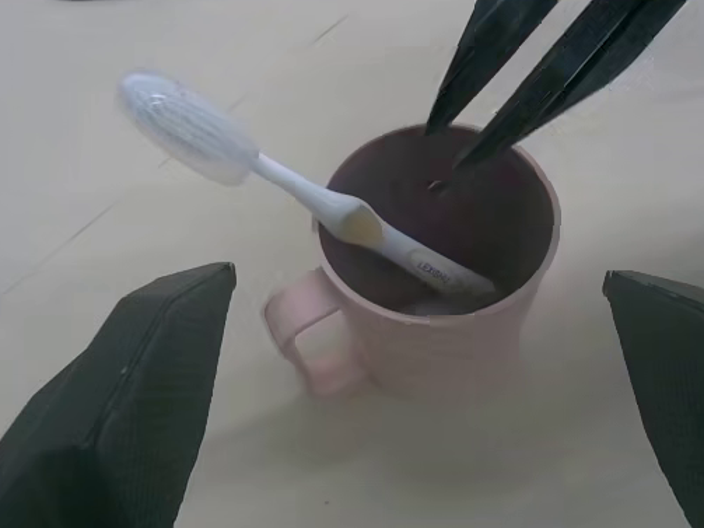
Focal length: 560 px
Quick one: the toothbrush at <287, 185> or pixel <458, 94>, which is farther out from the camera?
Answer:
toothbrush at <287, 185>
pixel <458, 56> further than 300 millimetres from cam
Answer:
no
Distance of pixel <333, 181> from the lens in mm? Digits only.
Answer:
201
How far does the toothbrush at <287, 185> sit from pixel <458, 94> in mm? Digits only.
Answer:
71
From this vantage point, how far off is pixel <277, 170> in mm? Digits only.
Answer:
184
camera to pixel <97, 390> longer than camera to pixel <496, 10>?
Answer:
no
Quick one: depth of pixel <147, 332> in mm? Digits only.
Answer:
71
